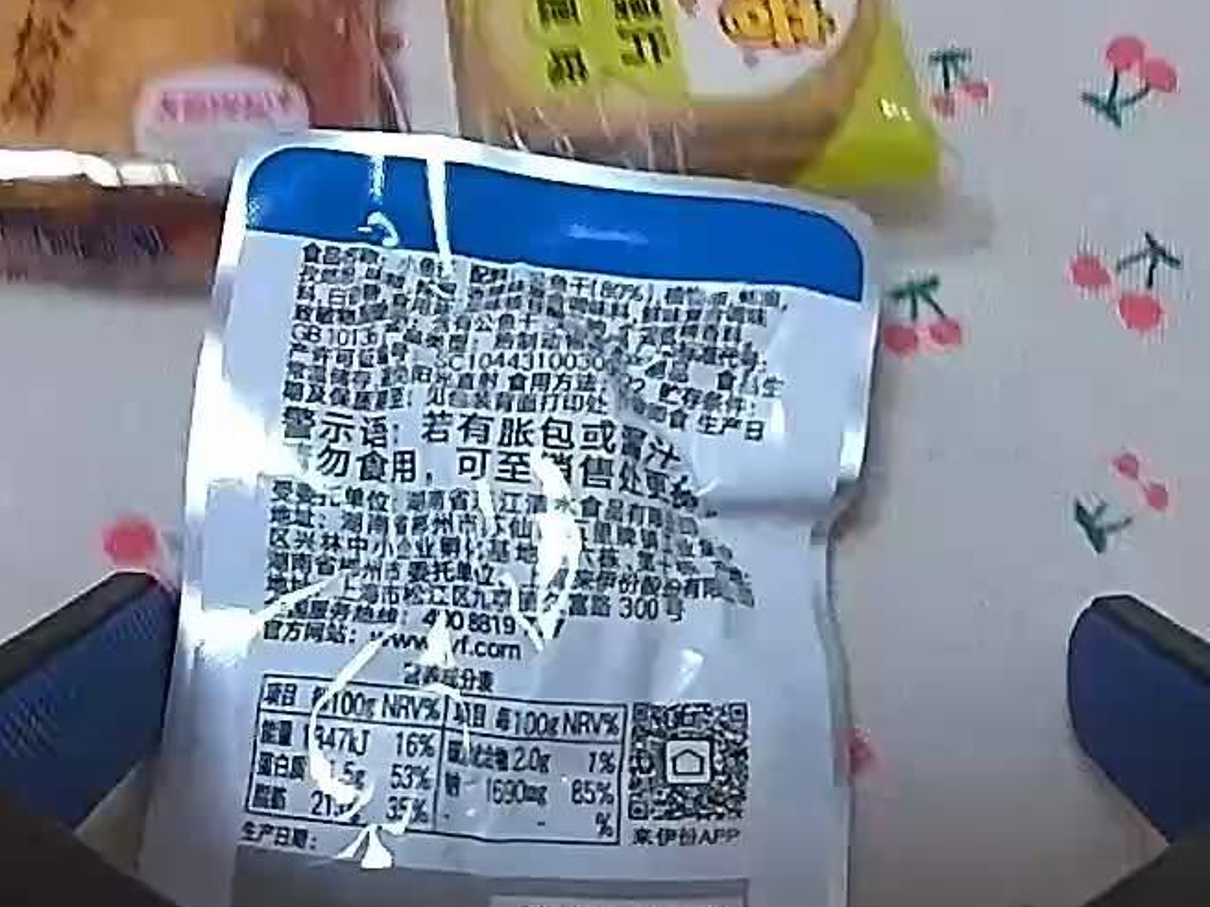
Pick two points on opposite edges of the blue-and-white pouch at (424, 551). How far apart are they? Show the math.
Real size ~ 7.1 cm
Edge pixels: (182, 540), (829, 571)
Apparent size = sqrt((829 - 182)**2 + (571 - 540)**2) = 648 px
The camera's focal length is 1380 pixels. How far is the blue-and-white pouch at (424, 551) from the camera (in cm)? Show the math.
Distance from the camera = focal length * real size / apparent size = 1380 * 7.1 / 648 = 15.1 cm
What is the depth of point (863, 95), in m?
0.168
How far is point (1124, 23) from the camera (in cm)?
20.1
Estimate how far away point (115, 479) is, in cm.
15.7
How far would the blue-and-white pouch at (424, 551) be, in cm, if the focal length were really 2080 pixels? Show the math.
Distance from the camera = focal length * real size / apparent size = 2080 * 7.1 / 648 = 22.8 cm
